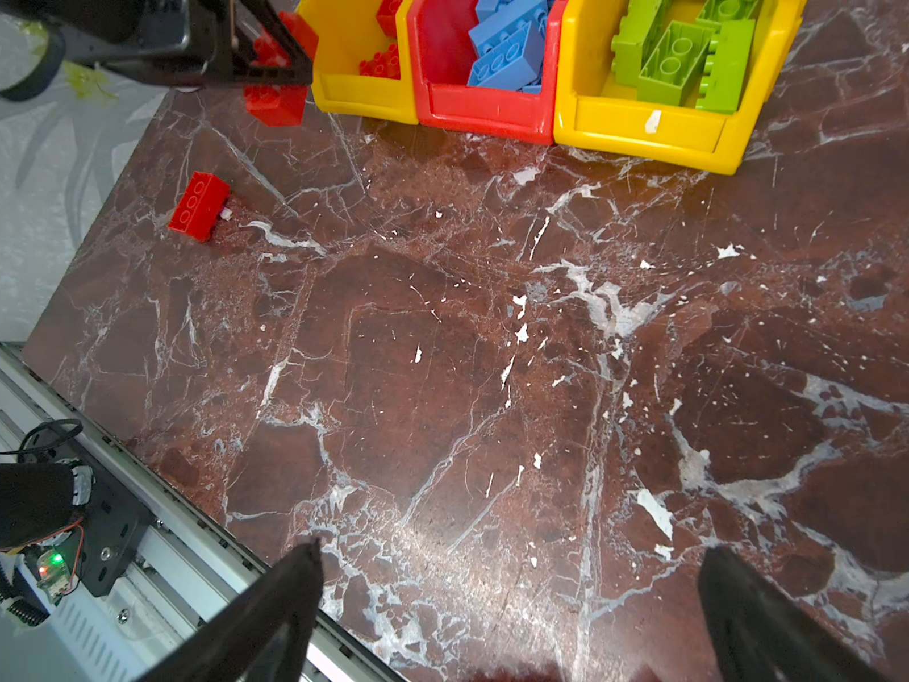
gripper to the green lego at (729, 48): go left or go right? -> Right
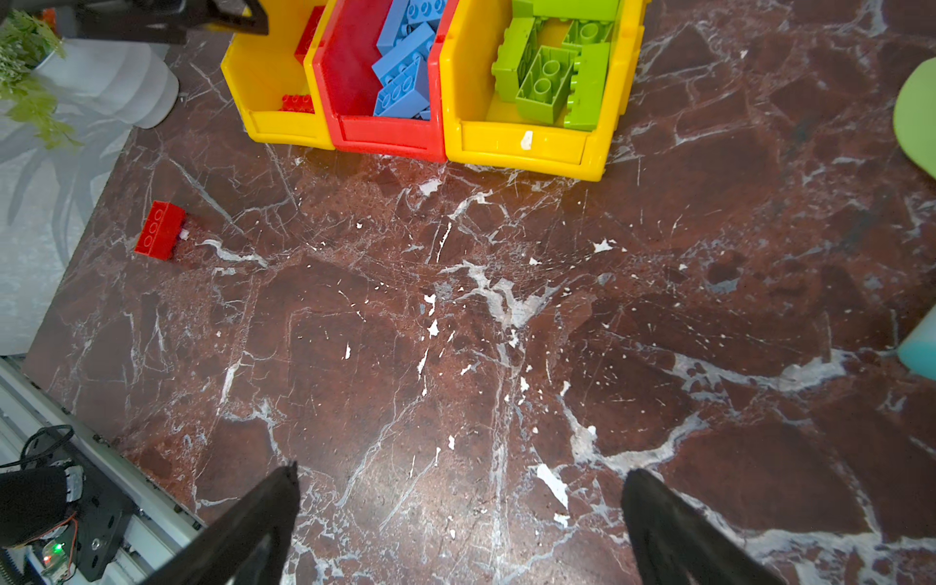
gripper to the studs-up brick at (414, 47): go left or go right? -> Left
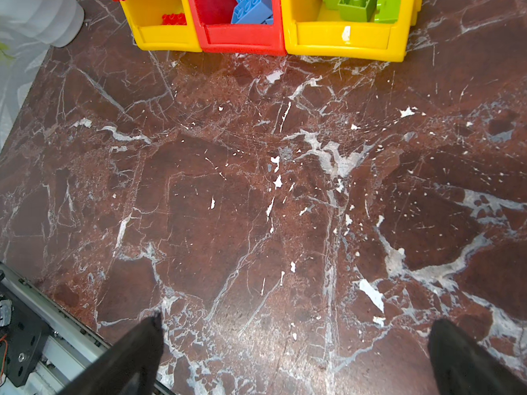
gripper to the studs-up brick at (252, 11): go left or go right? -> Left
